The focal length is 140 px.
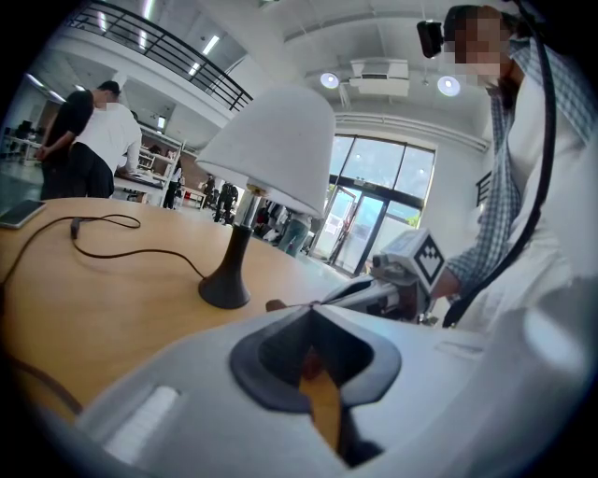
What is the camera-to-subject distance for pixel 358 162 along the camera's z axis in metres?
3.62

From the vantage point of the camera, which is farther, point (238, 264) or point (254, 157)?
point (238, 264)

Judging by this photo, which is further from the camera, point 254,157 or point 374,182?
point 374,182

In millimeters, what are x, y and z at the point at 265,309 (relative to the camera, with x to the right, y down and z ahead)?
(-71, 133, 238)

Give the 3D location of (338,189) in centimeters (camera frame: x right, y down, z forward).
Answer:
(99.7, -137.6, 387.6)

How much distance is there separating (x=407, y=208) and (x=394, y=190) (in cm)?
55.8

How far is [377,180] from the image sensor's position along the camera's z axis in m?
3.34

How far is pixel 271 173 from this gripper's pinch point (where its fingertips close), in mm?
122

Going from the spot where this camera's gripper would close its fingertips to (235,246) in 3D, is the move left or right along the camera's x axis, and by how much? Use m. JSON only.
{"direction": "left", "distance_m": 0.119}

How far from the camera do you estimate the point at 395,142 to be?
10.253 feet

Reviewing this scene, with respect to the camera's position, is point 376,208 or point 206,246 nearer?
point 206,246

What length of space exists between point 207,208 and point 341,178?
4683 mm

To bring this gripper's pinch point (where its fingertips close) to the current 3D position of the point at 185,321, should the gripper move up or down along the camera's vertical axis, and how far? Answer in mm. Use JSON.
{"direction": "down", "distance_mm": 56}

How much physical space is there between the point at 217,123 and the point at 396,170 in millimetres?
4479

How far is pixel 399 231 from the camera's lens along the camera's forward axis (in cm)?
301.7

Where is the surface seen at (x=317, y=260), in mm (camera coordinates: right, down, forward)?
(352, 627, 3713)

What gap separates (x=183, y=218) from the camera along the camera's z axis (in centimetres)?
50.2

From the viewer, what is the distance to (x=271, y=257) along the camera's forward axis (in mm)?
547

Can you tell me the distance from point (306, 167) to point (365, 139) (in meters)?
4.84

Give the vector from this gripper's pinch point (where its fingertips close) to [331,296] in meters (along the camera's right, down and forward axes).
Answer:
(0.033, 0.036, 0.091)

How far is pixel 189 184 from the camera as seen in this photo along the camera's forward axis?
3993mm

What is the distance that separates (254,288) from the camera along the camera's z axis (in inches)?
11.29

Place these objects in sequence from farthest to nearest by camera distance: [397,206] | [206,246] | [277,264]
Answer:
[397,206], [277,264], [206,246]

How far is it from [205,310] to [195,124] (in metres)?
4.34

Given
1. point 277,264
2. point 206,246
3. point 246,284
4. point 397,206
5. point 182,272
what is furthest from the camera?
point 397,206

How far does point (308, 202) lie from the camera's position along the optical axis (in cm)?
15.9

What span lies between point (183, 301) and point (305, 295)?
26.8cm
